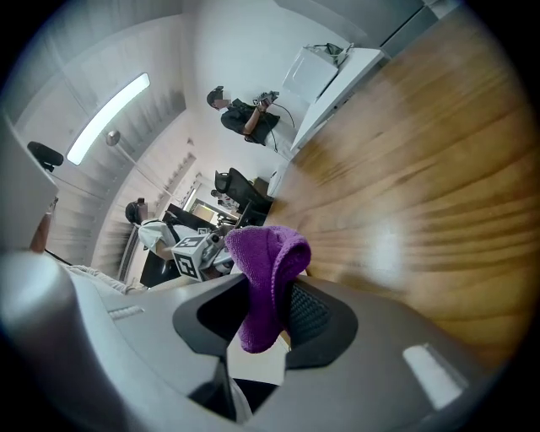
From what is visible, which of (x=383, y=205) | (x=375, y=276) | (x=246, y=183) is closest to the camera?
(x=375, y=276)

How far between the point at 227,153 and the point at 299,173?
313.9 cm

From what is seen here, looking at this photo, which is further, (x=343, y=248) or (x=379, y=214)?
(x=343, y=248)

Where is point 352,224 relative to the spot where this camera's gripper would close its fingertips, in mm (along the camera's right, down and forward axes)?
(121, -40, 48)

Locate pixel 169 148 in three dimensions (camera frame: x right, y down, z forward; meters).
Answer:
(-2.557, -1.699, 2.612)

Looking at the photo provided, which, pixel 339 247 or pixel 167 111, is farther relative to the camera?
pixel 167 111

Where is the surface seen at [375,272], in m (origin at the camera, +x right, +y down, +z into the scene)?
(0.108, 0.058, 0.099)

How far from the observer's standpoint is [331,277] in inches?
5.78

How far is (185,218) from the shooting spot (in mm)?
1670

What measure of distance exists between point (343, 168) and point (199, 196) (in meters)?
5.17

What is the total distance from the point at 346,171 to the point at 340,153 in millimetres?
71

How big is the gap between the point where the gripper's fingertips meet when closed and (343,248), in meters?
0.12

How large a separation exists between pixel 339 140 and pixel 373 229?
0.850ft

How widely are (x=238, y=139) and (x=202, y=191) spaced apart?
2952 millimetres

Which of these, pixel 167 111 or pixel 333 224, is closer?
pixel 333 224

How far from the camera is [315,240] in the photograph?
0.21 metres

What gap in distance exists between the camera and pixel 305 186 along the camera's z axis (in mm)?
351

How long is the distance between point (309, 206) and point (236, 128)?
1.38 metres

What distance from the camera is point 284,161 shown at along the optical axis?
2504mm

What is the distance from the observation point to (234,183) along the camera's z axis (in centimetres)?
131.0

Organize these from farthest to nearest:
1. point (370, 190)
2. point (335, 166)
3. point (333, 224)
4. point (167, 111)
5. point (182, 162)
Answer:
point (182, 162), point (167, 111), point (335, 166), point (333, 224), point (370, 190)

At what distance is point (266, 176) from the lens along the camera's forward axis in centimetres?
319.0

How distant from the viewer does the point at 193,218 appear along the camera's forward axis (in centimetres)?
174.3

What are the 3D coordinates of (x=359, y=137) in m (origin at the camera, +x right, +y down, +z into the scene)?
(0.185, -0.155, 0.201)

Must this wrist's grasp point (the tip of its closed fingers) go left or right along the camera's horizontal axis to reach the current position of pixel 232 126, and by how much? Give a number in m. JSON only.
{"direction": "left", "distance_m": 0.379}

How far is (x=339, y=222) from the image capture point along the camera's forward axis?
7.01 inches
